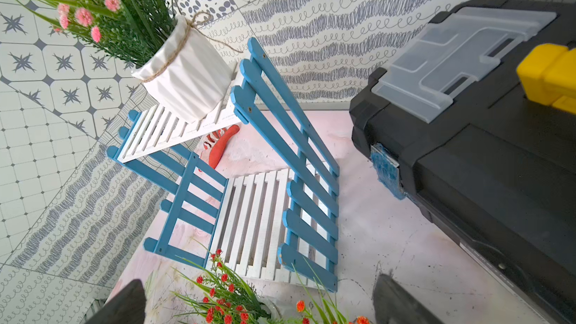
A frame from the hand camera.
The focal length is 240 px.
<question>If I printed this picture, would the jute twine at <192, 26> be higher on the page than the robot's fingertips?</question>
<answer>Yes</answer>
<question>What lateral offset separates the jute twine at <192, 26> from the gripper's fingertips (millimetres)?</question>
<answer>Left 72 millimetres</answer>
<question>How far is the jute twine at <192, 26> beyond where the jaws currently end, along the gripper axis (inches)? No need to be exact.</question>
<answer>9 inches</answer>
